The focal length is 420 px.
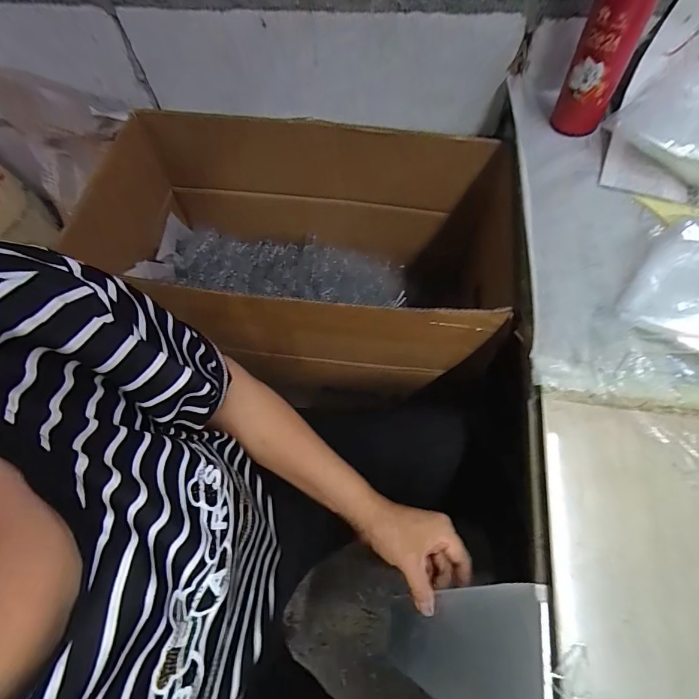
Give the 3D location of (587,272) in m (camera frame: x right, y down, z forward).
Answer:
(0.274, -0.089, 0.479)

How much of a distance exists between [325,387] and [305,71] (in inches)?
21.13

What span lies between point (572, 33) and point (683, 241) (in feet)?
1.198

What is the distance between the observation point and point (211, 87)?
29.11 inches

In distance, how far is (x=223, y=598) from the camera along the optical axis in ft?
0.993

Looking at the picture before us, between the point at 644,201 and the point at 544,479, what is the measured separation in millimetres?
398

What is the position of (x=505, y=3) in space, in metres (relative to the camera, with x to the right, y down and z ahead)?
(0.226, -0.503, 0.604)

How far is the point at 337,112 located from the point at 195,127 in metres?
0.293

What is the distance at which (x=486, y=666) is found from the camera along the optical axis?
350mm

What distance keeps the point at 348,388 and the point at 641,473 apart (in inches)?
18.11

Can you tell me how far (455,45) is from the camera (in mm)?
662

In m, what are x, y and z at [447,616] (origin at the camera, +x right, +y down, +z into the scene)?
(0.090, 0.247, 0.384)

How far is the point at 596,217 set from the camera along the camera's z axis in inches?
20.41

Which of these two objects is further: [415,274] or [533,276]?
[415,274]

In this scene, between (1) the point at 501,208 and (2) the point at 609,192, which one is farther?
(1) the point at 501,208

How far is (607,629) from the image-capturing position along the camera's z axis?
0.328m

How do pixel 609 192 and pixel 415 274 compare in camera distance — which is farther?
pixel 415 274

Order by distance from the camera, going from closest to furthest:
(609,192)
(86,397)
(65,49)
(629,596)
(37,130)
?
1. (86,397)
2. (629,596)
3. (609,192)
4. (65,49)
5. (37,130)

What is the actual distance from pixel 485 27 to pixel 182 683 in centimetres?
84.3

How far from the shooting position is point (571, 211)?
528mm

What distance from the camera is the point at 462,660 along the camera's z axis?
36.2cm

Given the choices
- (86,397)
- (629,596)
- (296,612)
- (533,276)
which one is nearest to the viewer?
(86,397)

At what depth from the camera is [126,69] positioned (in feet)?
2.198
